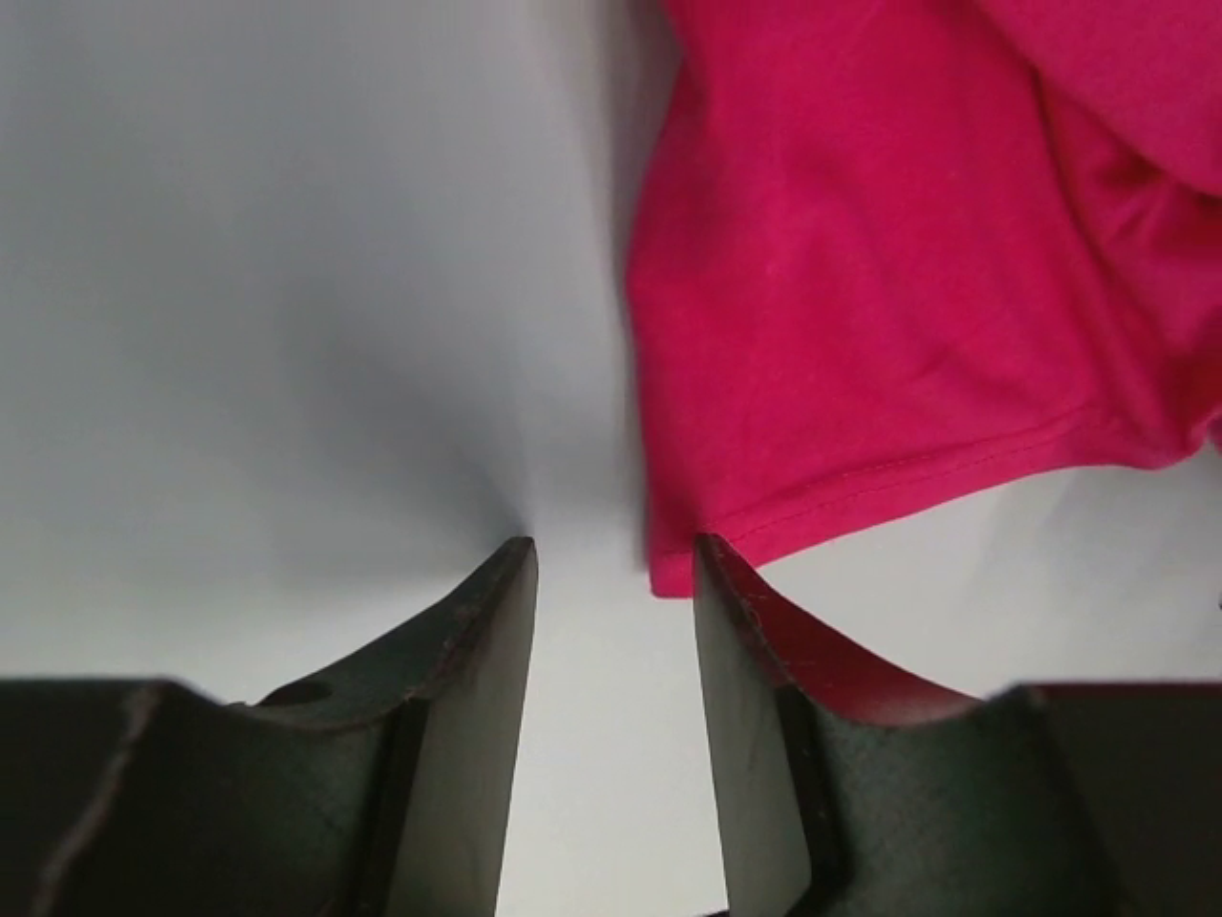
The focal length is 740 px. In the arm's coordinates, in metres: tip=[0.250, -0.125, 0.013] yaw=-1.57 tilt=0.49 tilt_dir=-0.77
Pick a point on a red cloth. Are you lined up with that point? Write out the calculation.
Red cloth: at (927, 258)
Where the gripper would land: (594, 529)
Offset right in the image ~ 0.067 m
Offset up in the image ~ 0.052 m
Image right, in the arm's axes = (cos(yaw), sin(yaw)) = (cos(-1.57), sin(-1.57)) = (0.001, -1.000)
Image up, in the arm's axes = (-sin(yaw), cos(yaw)) = (1.000, 0.001)
Move = offset right * image right + offset up * image up = 0.067 * (0.001, -1.000) + 0.052 * (1.000, 0.001) = (0.052, -0.067) m
Target = tip + move = (0.250, -0.125) + (0.052, -0.067) = (0.302, -0.192) m
Distance to move = sqrt(0.052**2 + (-0.067)**2) = 0.085 m
Lined up (within 0.02 m)? 0.085 >= 0.02, so no
